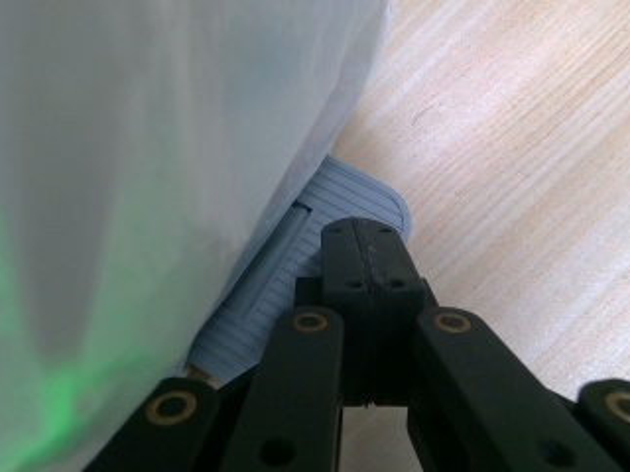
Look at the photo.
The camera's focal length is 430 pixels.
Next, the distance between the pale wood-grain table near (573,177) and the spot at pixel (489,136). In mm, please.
27

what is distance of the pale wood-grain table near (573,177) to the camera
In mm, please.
121

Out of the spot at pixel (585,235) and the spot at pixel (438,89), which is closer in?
spot at pixel (585,235)

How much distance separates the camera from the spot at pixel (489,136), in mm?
131

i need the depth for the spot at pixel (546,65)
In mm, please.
136

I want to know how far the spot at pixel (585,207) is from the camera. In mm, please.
117

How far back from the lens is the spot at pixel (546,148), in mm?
126

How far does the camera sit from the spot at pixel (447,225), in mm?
124

